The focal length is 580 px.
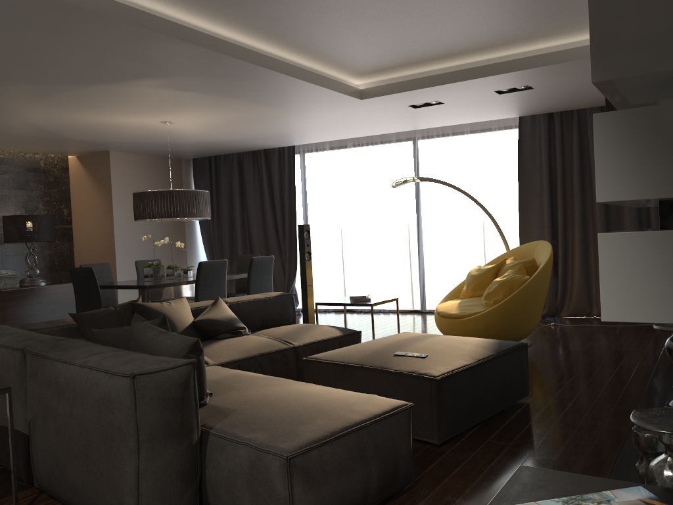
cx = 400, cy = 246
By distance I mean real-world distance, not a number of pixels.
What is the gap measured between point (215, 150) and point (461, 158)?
3639mm

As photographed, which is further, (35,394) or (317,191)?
(317,191)

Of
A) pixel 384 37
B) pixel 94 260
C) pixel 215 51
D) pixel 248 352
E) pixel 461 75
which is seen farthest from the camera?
pixel 94 260

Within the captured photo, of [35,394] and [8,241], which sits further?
[8,241]

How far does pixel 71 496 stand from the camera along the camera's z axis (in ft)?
7.80

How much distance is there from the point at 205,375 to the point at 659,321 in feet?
7.29

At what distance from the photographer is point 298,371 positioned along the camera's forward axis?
406 cm

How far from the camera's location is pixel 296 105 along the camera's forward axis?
5.92 m

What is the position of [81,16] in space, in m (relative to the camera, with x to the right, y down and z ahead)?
(-1.87, -1.35, 3.39)

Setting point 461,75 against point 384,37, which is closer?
point 384,37

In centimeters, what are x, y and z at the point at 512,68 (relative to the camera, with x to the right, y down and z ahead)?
(98, -156, 505)

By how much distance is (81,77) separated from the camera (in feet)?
15.1

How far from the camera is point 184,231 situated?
367 inches

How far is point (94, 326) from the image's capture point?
3664 millimetres

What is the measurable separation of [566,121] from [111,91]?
4.97m

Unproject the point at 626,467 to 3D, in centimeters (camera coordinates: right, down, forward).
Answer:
(95, 93, 243)

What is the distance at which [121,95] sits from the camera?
519 centimetres

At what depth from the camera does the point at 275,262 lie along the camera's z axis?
29.5 feet

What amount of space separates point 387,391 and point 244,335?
4.99 ft

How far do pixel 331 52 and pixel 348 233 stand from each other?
4076mm

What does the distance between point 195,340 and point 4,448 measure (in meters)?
1.30

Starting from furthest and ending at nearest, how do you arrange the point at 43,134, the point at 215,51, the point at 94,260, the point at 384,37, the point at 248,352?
the point at 94,260 → the point at 43,134 → the point at 384,37 → the point at 215,51 → the point at 248,352

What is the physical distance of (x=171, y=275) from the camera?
6382mm
